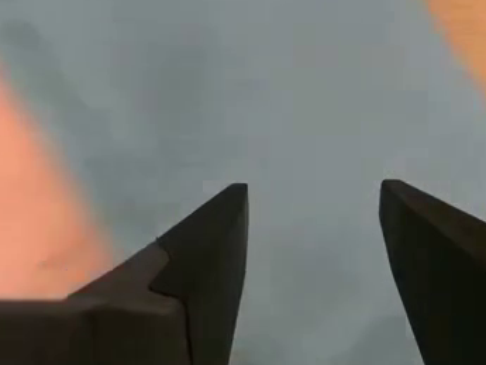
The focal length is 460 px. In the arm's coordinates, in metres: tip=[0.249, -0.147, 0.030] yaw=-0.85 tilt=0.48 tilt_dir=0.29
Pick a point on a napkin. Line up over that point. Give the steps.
Napkin: pixel (227, 48)
Where the gripper would land: (282, 192)
Error right in the image: about -0.017 m
Error up in the image: about 0.046 m
Image right, in the arm's axes = (cos(yaw), sin(yaw)) = (cos(-0.85), sin(-0.85)) = (0.660, -0.751)
Image up, in the arm's axes = (-sin(yaw), cos(yaw)) = (0.751, 0.660)
Move = error right * image right + error up * image up = -0.017 * (0.660, -0.751) + 0.046 * (0.751, 0.660) = (0.023, 0.043) m
Goal = tip + move = (0.249, -0.147) + (0.023, 0.043) = (0.272, -0.104) m
Distance to move = sqrt(0.023^2 + 0.043^2) = 0.049 m
Lined up before moving (within 0.02 m)? 0.049 >= 0.02, so no
